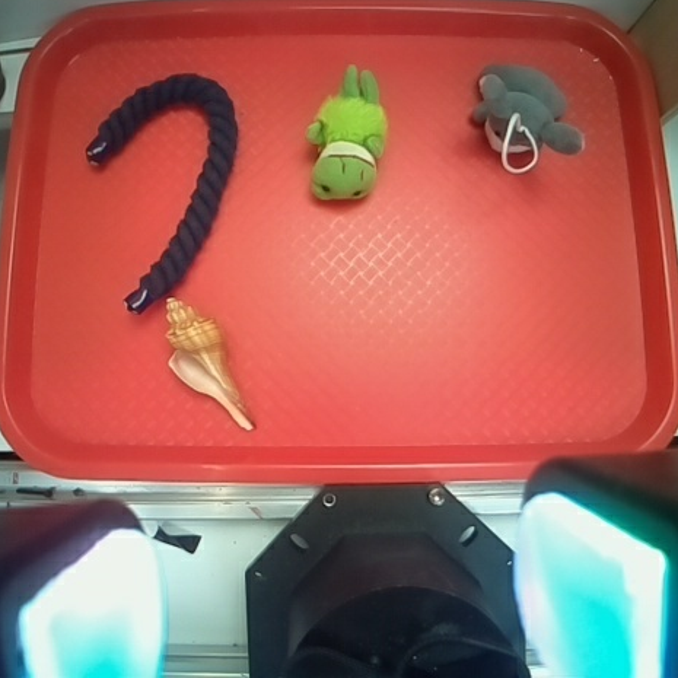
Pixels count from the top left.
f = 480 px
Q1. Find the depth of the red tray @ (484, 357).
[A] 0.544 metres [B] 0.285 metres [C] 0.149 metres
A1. B

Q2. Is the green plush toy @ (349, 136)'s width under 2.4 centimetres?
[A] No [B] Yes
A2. A

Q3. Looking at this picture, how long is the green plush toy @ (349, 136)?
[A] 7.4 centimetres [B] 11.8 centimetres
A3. A

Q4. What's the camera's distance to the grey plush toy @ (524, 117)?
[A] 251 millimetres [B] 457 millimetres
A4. A

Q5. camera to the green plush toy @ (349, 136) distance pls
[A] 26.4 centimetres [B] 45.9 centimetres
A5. A

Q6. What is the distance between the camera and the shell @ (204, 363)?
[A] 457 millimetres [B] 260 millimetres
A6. B

